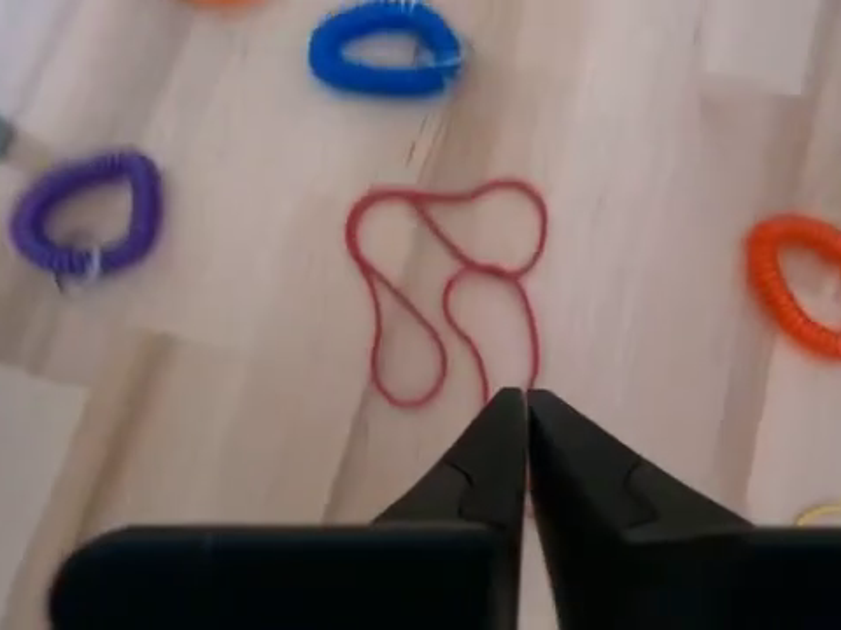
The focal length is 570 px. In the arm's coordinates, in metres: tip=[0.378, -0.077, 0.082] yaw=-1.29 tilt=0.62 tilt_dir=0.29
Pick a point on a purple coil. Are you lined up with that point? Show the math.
Purple coil: at (69, 181)
Going straight down, the gripper lands at: (507, 445)
Error right in the image ≈ -0.160 m
Error up in the image ≈ 0.093 m
Image right, in the arm's axes = (cos(yaw), sin(yaw)) = (cos(-1.29), sin(-1.29)) = (0.277, -0.961)
Image up, in the arm's axes = (-sin(yaw), cos(yaw)) = (0.961, 0.277)
Move = error right * image right + error up * image up = -0.160 * (0.277, -0.961) + 0.093 * (0.961, 0.277) = (0.045, 0.180) m
Goal = tip + move = (0.378, -0.077) + (0.045, 0.180) = (0.423, 0.103) m
Length of the move = sqrt(0.045^2 + 0.180^2) = 0.186 m
Lined up (within 0.02 m)? 0.186 >= 0.02, so no
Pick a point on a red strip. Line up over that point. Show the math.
Red strip: at (423, 200)
Going straight down, the gripper lands at: (507, 445)
Error right in the image ≈ -0.031 m
Error up in the image ≈ 0.089 m
Image right, in the arm's axes = (cos(yaw), sin(yaw)) = (cos(-1.29), sin(-1.29)) = (0.277, -0.961)
Image up, in the arm's axes = (-sin(yaw), cos(yaw)) = (0.961, 0.277)
Move = error right * image right + error up * image up = -0.031 * (0.277, -0.961) + 0.089 * (0.961, 0.277) = (0.077, 0.054) m
Goal = tip + move = (0.378, -0.077) + (0.077, 0.054) = (0.455, -0.023) m
Length of the move = sqrt(0.077^2 + 0.054^2) = 0.094 m
Lined up already (within 0.02 m)? 0.094 >= 0.02, so no
